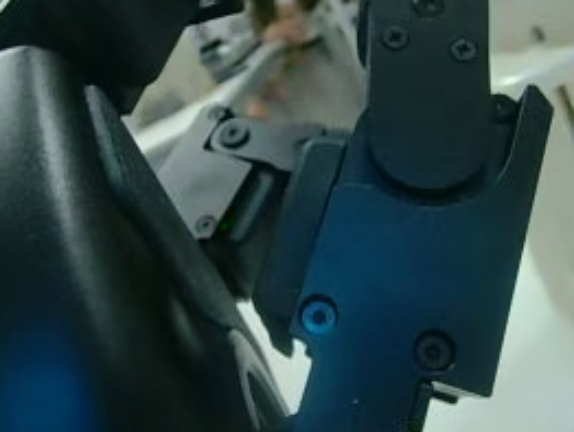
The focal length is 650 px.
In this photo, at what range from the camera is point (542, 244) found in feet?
0.779

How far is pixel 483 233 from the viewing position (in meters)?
0.059

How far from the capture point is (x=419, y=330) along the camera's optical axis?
0.058 m

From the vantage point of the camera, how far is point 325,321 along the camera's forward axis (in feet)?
0.194

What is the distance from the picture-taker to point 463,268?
0.058m

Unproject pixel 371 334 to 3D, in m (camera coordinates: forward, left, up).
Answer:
(0.058, -0.008, -0.011)

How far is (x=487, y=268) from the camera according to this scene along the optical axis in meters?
0.058

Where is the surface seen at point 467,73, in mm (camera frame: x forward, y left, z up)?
(60, -17, 13)

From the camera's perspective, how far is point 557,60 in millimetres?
176

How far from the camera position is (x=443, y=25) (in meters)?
0.061

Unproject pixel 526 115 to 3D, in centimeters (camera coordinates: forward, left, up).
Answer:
(6.1, -2.2, 0.9)

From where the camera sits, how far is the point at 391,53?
0.201 ft
